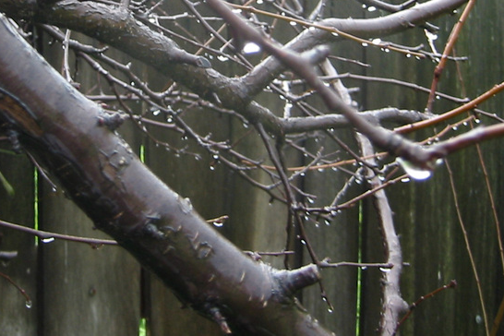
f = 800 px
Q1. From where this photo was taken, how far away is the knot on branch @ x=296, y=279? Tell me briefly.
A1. Around 56.9 cm.

